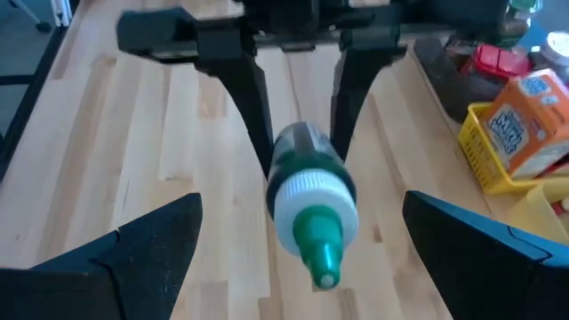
Q: Roughly how much farther back than the spot at pixel <542, 172> is the spot at pixel <454, 133>? A rough figure will do.
A: By about 3in.
Q: Check which of the spot at pixel <544, 175> and the spot at pixel <492, 50> is farther from the camera.
A: Probably the spot at pixel <492, 50>.
Q: What depth does the camera see the spot at pixel <108, 148> at? A rough figure will do.
A: About 15in.
